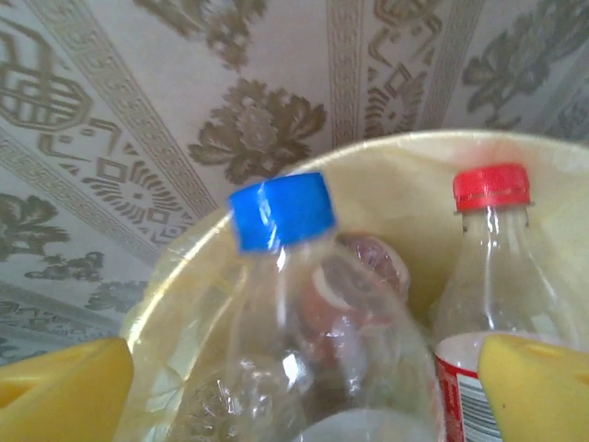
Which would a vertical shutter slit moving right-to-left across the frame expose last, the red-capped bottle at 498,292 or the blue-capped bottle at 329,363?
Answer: The blue-capped bottle
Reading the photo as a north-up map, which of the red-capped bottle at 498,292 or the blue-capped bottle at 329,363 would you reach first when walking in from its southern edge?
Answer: The blue-capped bottle
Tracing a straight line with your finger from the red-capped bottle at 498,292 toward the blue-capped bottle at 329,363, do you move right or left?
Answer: Left
